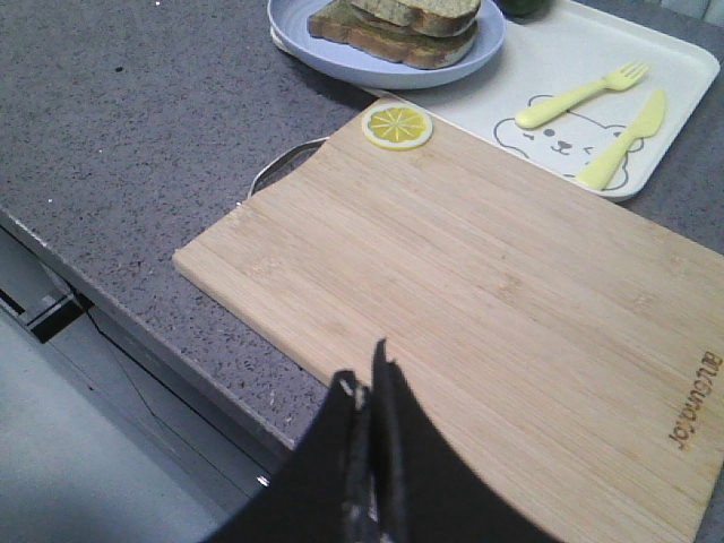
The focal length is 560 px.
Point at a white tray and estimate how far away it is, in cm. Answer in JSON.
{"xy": [561, 50], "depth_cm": 56.3}
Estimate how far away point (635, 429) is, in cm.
30.2
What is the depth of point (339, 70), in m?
0.469
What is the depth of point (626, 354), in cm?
33.1
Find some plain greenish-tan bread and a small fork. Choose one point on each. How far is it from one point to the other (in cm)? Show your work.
Plain greenish-tan bread: pixel (335, 23), depth ≈ 51.7 cm
Small fork: pixel (629, 74), depth ≈ 53.0 cm
Difference in the image plane ≈ 28.0 cm
Depth difference = 53.0 - 51.7 = 1.3 cm
Distance = √(difference in the image plane² + depth difference²) = √(28.0² + 1.3²) = 28.0 cm
